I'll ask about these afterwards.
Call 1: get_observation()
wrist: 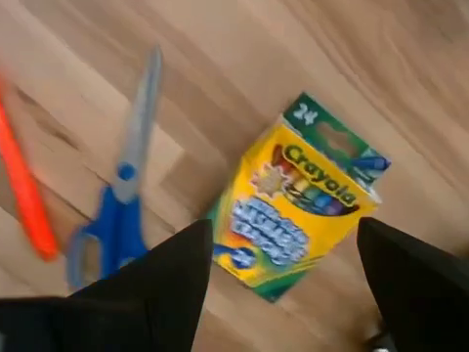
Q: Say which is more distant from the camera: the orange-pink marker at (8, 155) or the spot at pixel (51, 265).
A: The spot at pixel (51, 265)
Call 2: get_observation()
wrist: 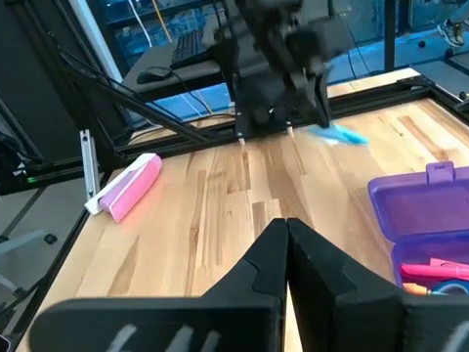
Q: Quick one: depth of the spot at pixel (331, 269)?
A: ~67 mm
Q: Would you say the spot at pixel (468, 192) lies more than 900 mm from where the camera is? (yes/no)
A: No
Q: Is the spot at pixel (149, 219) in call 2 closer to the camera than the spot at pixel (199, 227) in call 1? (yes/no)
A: No
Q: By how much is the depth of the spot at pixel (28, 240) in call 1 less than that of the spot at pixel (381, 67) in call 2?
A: 2625 mm
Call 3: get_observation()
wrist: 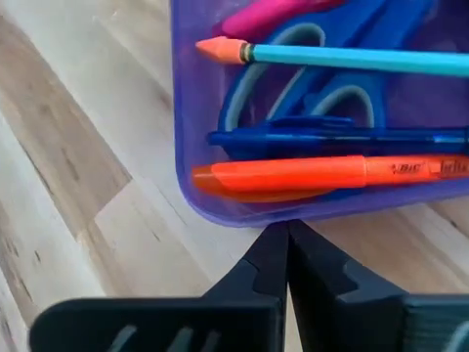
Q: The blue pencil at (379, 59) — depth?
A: ~102 mm
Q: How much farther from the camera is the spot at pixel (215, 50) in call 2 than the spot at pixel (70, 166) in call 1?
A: 769 mm
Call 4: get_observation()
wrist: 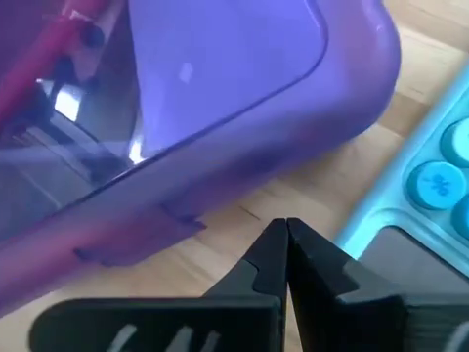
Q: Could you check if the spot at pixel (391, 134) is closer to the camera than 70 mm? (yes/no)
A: No
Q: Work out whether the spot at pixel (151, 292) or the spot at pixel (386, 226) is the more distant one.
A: The spot at pixel (151, 292)
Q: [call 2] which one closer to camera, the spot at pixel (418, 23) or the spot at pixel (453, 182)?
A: The spot at pixel (453, 182)
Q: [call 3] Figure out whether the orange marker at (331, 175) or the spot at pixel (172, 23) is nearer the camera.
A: The orange marker at (331, 175)
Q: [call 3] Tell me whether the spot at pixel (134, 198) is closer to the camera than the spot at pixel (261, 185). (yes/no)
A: No
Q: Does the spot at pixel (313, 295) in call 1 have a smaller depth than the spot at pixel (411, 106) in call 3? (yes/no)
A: No
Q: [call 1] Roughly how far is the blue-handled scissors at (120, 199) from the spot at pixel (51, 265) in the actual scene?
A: ~88 mm
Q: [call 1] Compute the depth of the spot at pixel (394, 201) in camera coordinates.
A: ~193 mm
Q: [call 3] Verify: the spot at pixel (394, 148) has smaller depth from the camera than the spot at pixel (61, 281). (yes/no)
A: Yes
